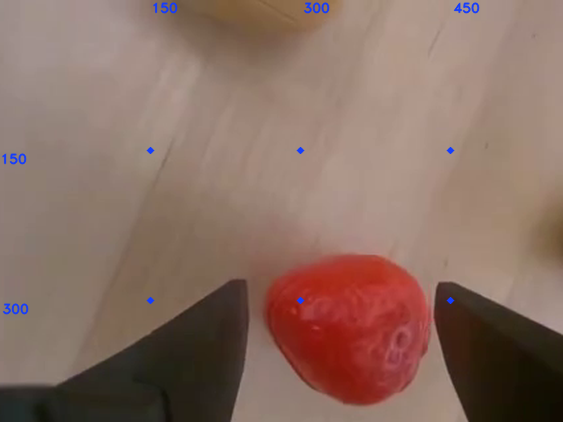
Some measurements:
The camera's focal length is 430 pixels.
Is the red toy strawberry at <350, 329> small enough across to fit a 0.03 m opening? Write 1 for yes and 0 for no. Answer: 0
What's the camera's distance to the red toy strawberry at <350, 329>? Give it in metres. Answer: Maybe 0.108 m.
